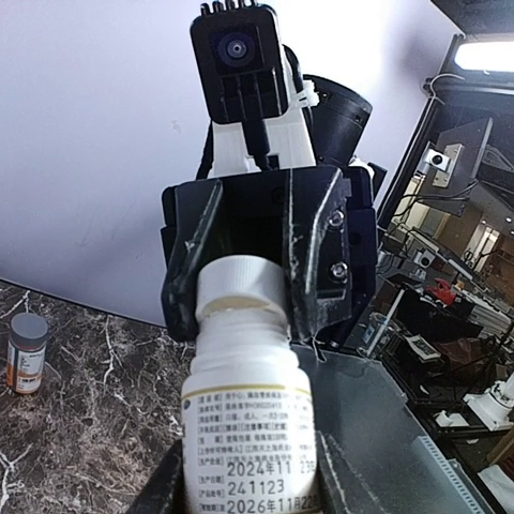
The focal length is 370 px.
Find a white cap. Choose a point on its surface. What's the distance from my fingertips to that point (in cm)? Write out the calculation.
Where the fingertips would meet: pixel (254, 453), depth ≈ 9.2 cm
White cap: pixel (235, 281), depth ≈ 9.4 cm
Ahead = object depth − fingertip depth = 9.4 − 9.2 = 0.2 cm
Right of the fingertips ≈ -0.5 cm
Down from the fingertips ≈ -4.8 cm
Total distance = √(ahead² + right² + down²) = √(0.2² + (-0.5)² + (-4.8)²) = 4.8 cm
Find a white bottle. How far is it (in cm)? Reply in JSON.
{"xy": [246, 398], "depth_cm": 7.7}
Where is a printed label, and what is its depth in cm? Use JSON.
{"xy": [248, 436], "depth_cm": 7.1}
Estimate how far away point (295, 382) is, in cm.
8.3
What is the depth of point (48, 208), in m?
0.665
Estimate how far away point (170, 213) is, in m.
0.177
